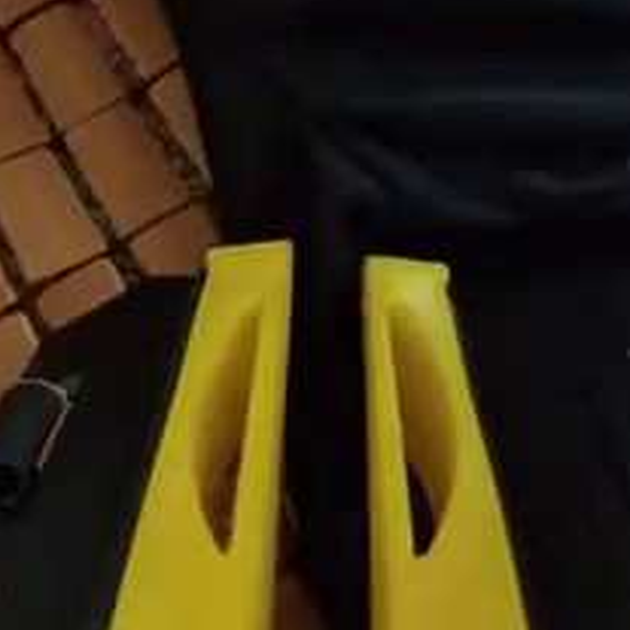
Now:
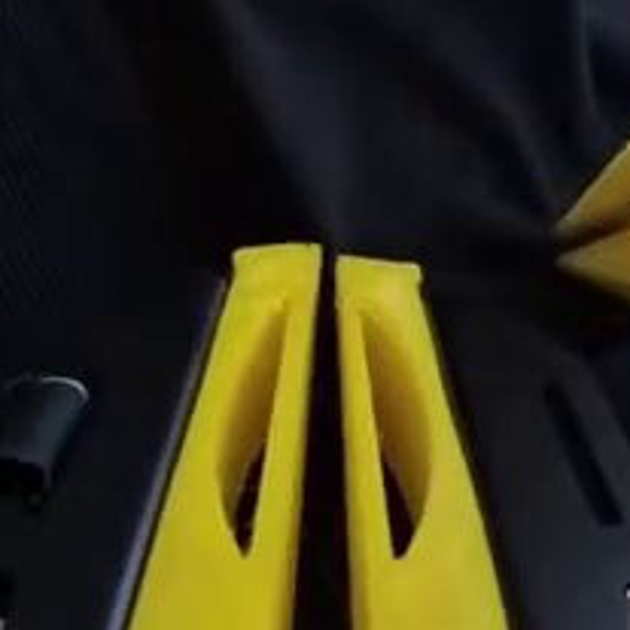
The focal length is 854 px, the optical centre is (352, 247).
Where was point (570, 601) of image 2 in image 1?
on the gripper
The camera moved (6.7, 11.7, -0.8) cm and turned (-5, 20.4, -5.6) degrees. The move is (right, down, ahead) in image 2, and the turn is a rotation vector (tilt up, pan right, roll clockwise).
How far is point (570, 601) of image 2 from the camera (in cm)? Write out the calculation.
Match in image 1: it moves with the camera, so can't triangulate
Estimated depth: about 7.3 cm
